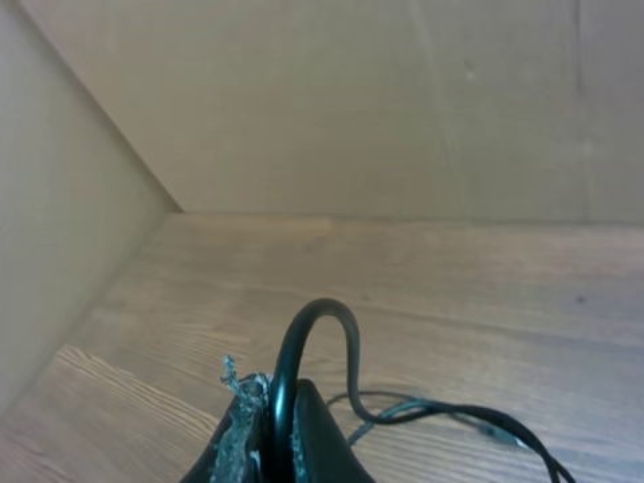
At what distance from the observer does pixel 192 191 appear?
945mm

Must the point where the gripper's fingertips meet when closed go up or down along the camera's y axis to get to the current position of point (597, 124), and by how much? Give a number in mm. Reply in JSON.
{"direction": "up", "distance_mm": 154}

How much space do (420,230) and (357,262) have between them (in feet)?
0.347

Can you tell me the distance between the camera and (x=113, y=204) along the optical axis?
0.968 meters

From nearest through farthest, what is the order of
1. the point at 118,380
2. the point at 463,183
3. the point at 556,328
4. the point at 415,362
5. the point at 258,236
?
1. the point at 556,328
2. the point at 415,362
3. the point at 463,183
4. the point at 118,380
5. the point at 258,236

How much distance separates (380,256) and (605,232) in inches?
11.01

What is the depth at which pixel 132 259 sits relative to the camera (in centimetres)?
99.5

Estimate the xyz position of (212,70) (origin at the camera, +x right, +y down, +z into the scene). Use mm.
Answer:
(-165, -257, 640)

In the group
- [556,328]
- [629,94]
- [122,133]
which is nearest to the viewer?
[629,94]

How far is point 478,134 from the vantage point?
1.735ft

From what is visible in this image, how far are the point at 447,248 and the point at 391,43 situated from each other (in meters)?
0.281

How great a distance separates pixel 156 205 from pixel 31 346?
0.414m

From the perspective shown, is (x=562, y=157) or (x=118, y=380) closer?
(x=562, y=157)

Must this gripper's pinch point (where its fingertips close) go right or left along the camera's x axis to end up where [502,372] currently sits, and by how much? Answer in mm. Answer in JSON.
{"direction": "right", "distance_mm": 196}

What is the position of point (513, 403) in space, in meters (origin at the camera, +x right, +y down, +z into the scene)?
(0.189, 0.161, 0.447)

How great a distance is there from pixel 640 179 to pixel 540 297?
0.528ft

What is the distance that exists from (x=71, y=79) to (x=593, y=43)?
90.5 centimetres

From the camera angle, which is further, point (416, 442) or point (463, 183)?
point (463, 183)

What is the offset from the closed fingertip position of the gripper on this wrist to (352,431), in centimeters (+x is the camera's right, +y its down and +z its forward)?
(4.1, 18.1, 40.1)

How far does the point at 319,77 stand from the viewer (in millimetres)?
564

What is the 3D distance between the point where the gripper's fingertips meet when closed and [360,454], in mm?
430

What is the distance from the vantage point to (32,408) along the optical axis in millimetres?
773

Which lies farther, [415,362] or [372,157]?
[372,157]

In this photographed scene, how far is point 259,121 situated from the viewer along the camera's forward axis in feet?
2.226

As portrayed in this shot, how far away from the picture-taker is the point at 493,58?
17.89 inches

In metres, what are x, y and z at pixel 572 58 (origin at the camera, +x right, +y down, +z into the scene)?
(0.234, -0.172, 0.424)

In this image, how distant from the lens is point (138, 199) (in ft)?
3.337
